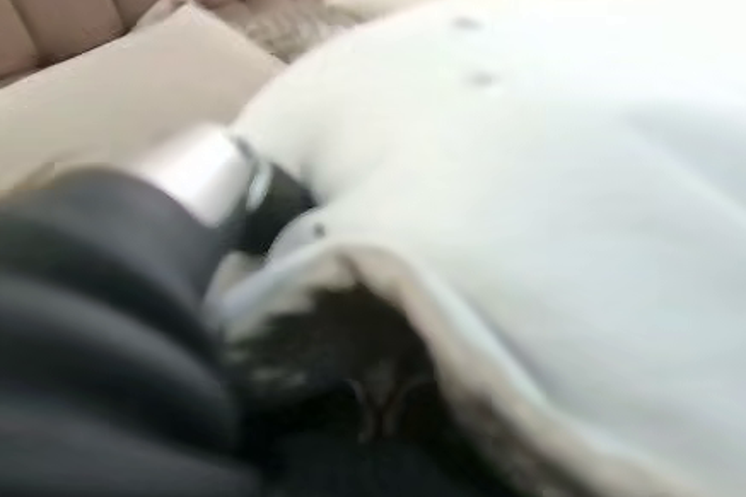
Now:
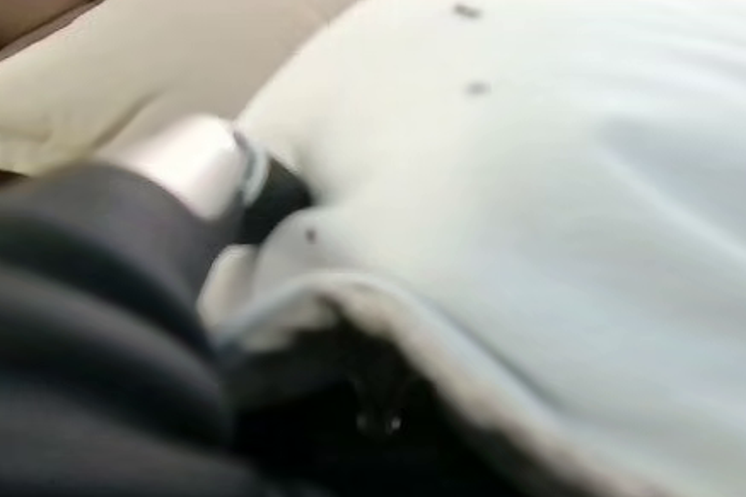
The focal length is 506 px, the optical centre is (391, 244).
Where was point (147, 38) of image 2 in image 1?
[78, 106]
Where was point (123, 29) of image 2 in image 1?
[58, 96]
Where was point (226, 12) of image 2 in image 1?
[162, 91]
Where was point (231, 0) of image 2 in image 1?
[171, 81]
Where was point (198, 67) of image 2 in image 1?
[121, 137]
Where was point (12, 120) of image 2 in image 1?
out of view
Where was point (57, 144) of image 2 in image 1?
out of view
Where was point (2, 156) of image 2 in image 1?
out of view
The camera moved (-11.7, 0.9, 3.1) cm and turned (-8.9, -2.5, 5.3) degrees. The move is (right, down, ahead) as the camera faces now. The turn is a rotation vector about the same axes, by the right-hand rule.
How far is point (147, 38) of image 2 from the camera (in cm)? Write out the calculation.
In image 1: (78, 106)
Lens distortion: small
Without the rotation = (78, 106) rotated by (8.9, 2.5, -5.3) degrees = (78, 52)
Parallax in x = 78 - 147 = -69 px
Pixels from centre = 78 - 391 = -313 px
Depth = (focal length * move right - pixels from centre * move ahead) / parallax = (506 * (-11.7) - (-313) * 3.1) / (-69) = (-5920.2 - (-970.3)) / (-69) = -4949.9 / (-69) = 71.7 cm
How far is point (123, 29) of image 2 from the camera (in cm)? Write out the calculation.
In image 1: (58, 96)
Lens distortion: small
Without the rotation = (58, 96) rotated by (8.9, 2.5, -5.3) degrees = (56, 44)
Parallax in x = 56 - 123 = -67 px
Pixels from centre = 56 - 391 = -335 px
Depth = (focal length * move right - pixels from centre * move ahead) / parallax = (506 * (-11.7) - (-335) * 3.1) / (-67) = (-5920.2 - (-1038.5)) / (-67) = -4881.7 / (-67) = 72.9 cm
